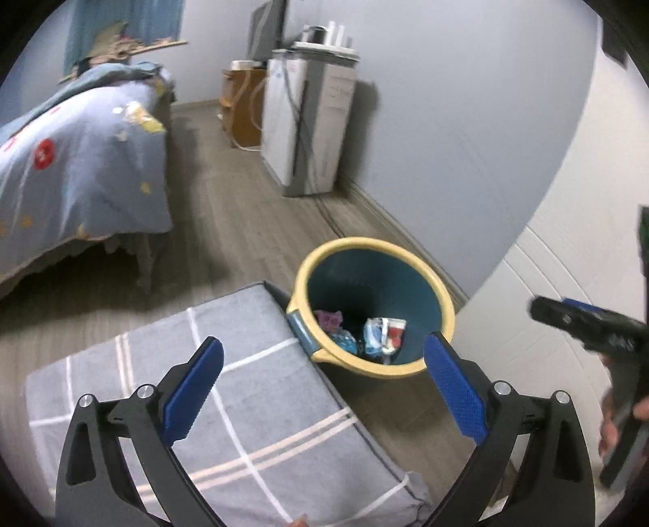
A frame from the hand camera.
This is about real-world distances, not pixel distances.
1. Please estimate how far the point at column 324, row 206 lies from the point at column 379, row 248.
0.596 metres
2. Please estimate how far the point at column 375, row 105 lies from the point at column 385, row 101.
0.054 metres
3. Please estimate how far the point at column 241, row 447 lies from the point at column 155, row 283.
0.574 metres
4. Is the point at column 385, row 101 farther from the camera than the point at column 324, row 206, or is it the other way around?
the point at column 324, row 206
